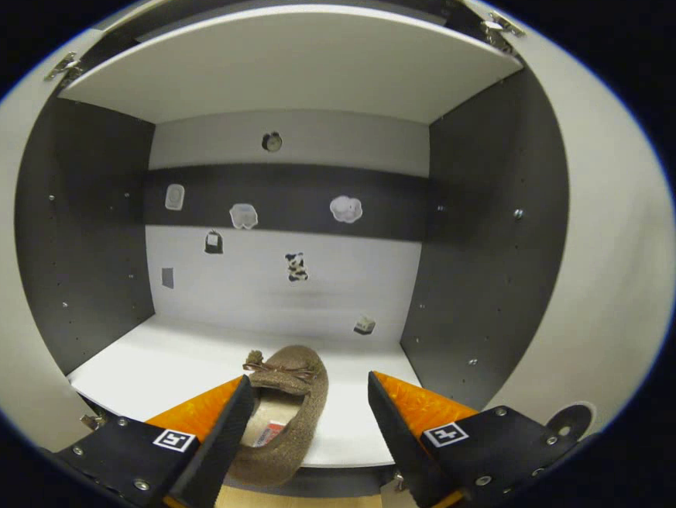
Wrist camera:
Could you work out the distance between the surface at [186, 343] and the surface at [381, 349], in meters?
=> approx 0.347 meters
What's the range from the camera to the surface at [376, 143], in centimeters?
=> Around 35.7 centimeters.
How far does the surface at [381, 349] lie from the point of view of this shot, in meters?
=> About 0.418 meters from the camera.
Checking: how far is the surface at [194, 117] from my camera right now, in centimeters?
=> Maybe 31.9 centimeters.
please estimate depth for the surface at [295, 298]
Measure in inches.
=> It's 16.3 inches away.
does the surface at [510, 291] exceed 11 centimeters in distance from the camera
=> yep
